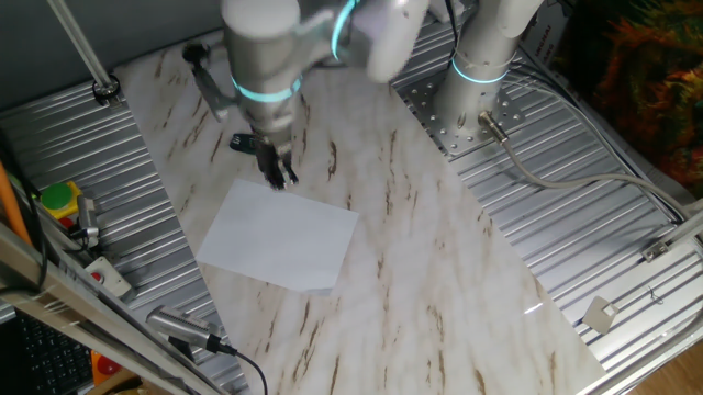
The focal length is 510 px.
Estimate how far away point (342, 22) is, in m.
0.671
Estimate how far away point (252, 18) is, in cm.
59.0
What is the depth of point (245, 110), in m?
0.751
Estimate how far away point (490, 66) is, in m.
1.043
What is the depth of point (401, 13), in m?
0.646
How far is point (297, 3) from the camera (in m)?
0.609
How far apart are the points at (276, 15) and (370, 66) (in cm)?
14.7
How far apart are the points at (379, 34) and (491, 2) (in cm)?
36.2
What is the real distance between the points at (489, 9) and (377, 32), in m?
0.374
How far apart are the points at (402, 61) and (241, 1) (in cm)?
23.7
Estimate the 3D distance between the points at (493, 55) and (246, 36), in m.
0.581
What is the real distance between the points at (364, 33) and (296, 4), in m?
0.101
